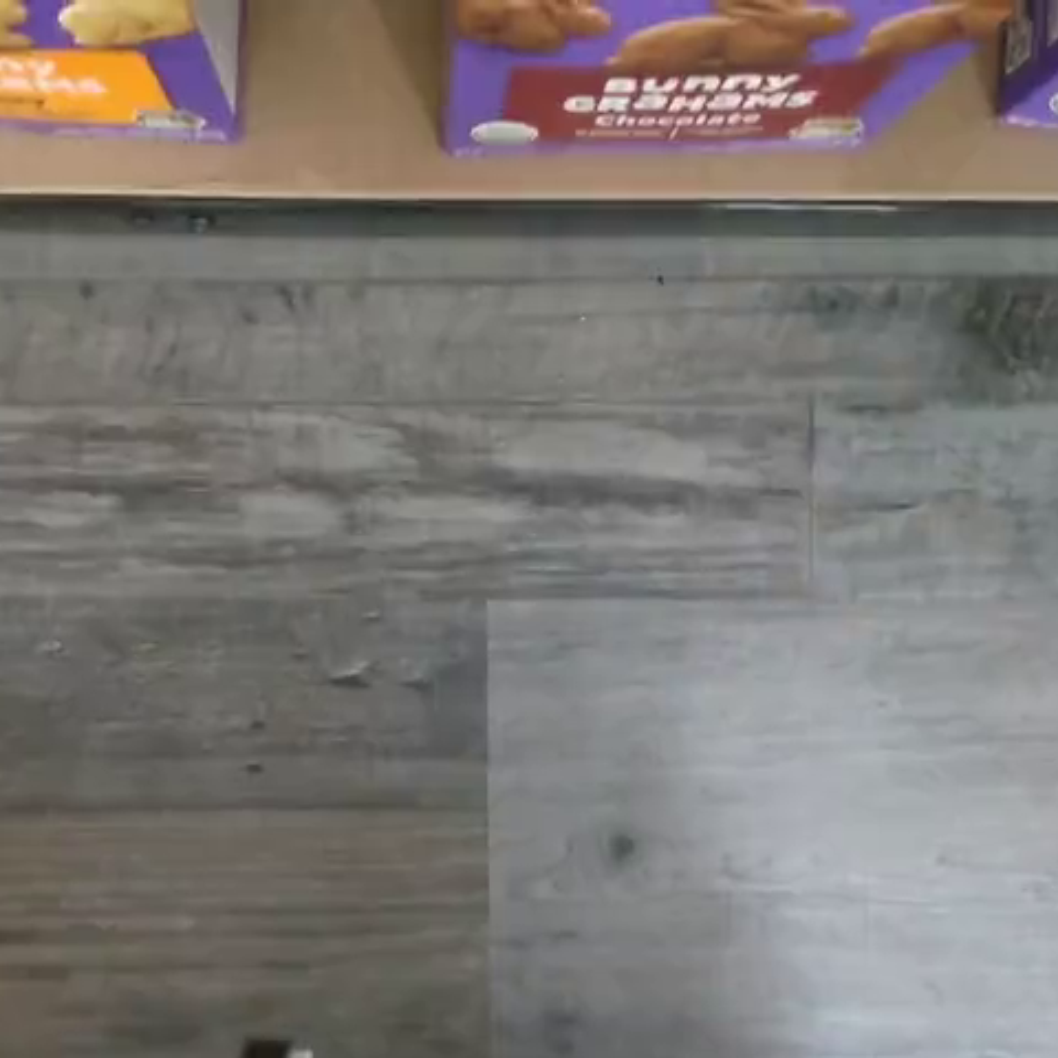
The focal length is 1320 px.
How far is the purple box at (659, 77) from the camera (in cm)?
36.3
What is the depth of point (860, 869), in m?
0.513
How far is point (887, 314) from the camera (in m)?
0.512
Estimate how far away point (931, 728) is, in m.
0.512
